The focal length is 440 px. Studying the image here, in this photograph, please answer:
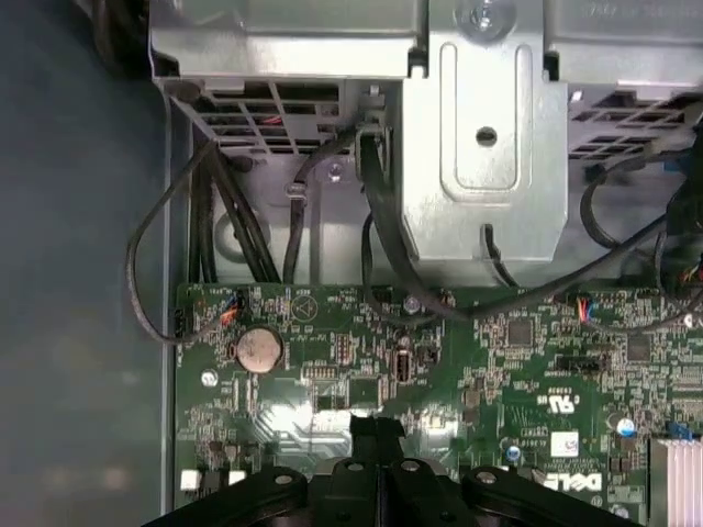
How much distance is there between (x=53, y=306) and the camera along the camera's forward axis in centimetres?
12.3

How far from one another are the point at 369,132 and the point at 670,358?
0.185 metres

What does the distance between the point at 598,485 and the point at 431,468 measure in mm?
150

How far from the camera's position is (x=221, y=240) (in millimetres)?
222

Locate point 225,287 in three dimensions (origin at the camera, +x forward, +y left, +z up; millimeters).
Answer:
(206, 59, -8)

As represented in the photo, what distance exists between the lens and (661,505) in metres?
0.202

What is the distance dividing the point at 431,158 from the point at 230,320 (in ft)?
0.365

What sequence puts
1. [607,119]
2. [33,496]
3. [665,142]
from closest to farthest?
1. [33,496]
2. [607,119]
3. [665,142]

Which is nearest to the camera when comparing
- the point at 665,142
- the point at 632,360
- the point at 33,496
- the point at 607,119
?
the point at 33,496

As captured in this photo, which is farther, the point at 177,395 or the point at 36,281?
the point at 177,395

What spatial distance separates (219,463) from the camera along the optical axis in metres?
0.204

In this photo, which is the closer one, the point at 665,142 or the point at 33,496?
the point at 33,496

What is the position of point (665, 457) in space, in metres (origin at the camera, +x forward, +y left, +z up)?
(0.200, -0.147, -0.087)

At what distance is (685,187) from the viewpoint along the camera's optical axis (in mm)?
159

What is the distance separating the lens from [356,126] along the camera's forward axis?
0.544 feet

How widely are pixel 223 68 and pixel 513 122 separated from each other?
0.283 ft

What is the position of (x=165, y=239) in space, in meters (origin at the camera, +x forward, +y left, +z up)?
(0.198, 0.084, 0.014)

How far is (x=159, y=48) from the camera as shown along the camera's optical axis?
0.126 meters

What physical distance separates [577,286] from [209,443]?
0.192 metres

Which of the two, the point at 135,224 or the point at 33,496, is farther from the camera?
the point at 135,224

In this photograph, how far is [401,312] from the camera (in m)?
0.209

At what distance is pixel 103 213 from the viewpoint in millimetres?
149

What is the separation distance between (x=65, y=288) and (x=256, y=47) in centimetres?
9.1
